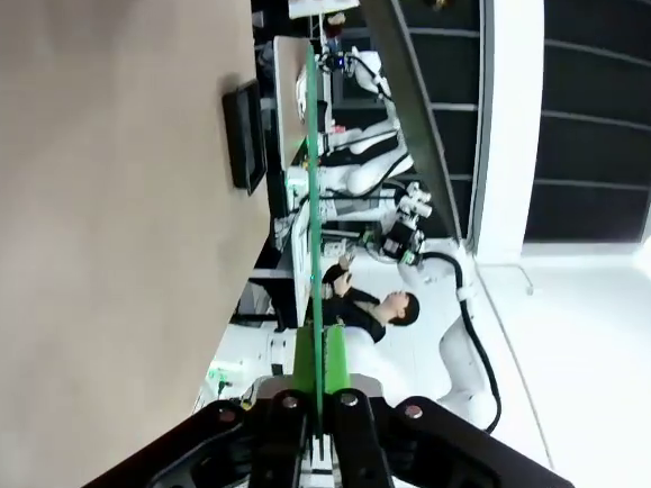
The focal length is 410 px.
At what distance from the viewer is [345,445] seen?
0.285ft

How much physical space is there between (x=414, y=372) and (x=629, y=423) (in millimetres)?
2096

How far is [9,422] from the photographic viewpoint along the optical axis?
0.19 m

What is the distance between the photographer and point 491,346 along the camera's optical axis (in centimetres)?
361.6

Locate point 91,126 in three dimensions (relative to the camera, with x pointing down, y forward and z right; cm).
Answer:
(-9.8, 29.1, -19.5)

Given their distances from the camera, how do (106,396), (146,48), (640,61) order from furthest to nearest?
1. (640,61)
2. (146,48)
3. (106,396)

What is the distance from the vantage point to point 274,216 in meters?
1.91

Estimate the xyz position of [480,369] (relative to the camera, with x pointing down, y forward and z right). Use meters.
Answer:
(0.309, 0.924, 0.382)

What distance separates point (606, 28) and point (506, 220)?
2802 mm

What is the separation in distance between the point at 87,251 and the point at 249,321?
8.066ft

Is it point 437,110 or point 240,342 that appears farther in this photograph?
point 437,110

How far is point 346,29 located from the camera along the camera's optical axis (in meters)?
4.08

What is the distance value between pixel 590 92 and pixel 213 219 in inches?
202.46

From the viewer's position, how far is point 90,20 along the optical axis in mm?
265

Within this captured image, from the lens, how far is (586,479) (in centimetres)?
222.7

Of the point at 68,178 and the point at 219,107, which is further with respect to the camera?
the point at 219,107

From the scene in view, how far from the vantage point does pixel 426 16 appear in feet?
12.86
